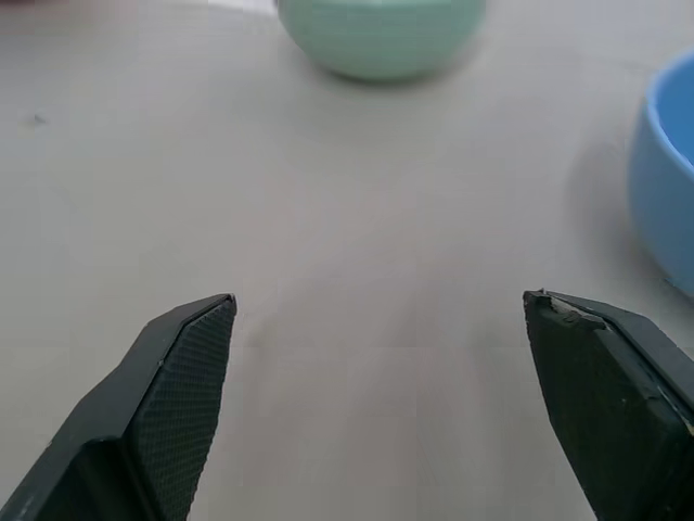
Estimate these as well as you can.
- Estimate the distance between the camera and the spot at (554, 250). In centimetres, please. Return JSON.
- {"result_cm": 16.9}
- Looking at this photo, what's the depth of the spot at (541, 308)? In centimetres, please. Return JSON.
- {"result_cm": 9.3}
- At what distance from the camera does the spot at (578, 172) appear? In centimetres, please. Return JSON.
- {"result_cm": 19.5}
